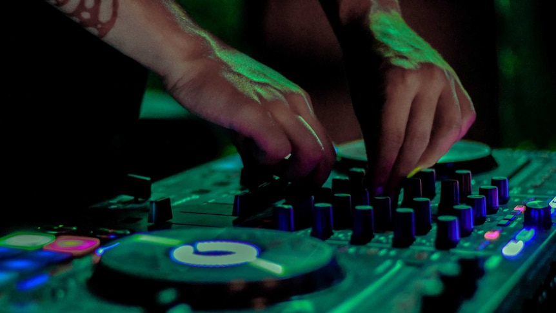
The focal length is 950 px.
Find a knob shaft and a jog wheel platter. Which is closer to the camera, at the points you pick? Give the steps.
Knob shaft: at (362, 224), depth ~ 59.9 cm
Jog wheel platter: at (215, 266), depth ~ 52.2 cm
Comparison: 52.2 < 59.9
Closer: jog wheel platter
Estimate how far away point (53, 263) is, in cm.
54.9
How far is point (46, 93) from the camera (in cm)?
87.6
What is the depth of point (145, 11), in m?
0.701
